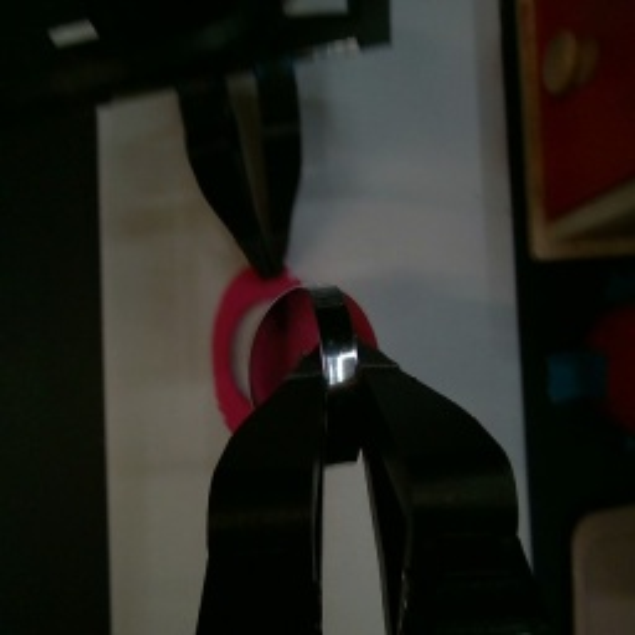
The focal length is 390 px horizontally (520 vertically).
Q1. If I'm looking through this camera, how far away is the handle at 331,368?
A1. About 0.111 m.

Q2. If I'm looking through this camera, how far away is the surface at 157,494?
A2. About 0.248 m.

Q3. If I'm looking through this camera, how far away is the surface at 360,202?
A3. About 0.257 m.

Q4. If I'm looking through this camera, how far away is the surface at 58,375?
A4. About 0.247 m.

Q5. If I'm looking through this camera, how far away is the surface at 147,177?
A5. About 0.251 m.

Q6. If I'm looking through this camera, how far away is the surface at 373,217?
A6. About 0.257 m.

